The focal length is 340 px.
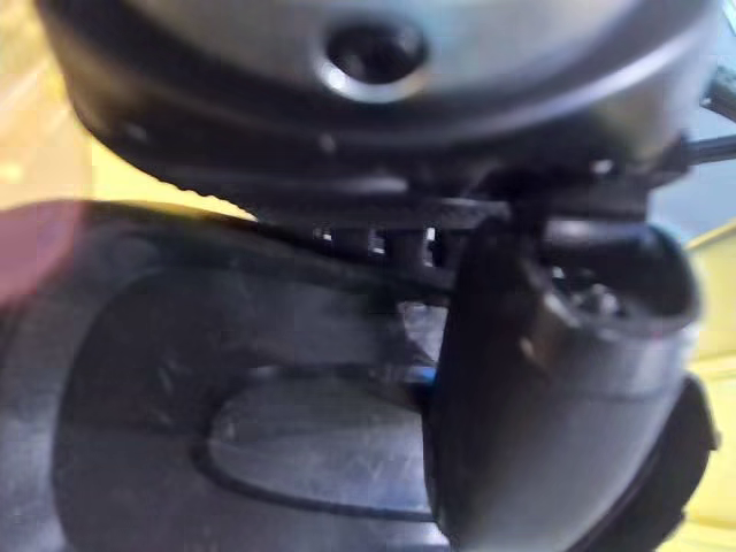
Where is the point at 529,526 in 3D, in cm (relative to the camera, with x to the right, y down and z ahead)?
(2.6, 4.1, 6.0)

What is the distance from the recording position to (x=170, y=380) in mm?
76

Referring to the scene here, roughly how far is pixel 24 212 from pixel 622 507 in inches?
5.85

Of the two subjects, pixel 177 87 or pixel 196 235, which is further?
pixel 196 235

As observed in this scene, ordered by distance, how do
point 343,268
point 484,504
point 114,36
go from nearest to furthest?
point 114,36 → point 484,504 → point 343,268

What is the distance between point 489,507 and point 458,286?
0.04 meters

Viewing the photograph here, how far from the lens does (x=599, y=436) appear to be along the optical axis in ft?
0.16

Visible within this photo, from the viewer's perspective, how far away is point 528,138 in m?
0.04

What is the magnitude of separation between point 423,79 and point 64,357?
0.09 meters

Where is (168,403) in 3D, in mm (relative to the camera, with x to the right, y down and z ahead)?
(-47, 24, 76)

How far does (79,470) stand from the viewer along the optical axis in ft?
0.23

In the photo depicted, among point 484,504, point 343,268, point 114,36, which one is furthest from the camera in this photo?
point 343,268

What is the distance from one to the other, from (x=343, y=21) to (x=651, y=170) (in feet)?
0.15

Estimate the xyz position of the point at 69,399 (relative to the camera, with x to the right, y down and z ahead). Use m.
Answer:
(-0.067, 0.023, 0.072)

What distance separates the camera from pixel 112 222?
0.245 ft

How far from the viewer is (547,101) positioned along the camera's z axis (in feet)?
0.14

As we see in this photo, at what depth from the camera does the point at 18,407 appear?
68 millimetres

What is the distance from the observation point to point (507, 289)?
4.9cm

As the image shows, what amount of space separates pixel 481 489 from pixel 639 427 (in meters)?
0.03

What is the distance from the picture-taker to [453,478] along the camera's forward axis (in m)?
0.06

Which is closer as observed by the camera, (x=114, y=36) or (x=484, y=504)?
(x=114, y=36)
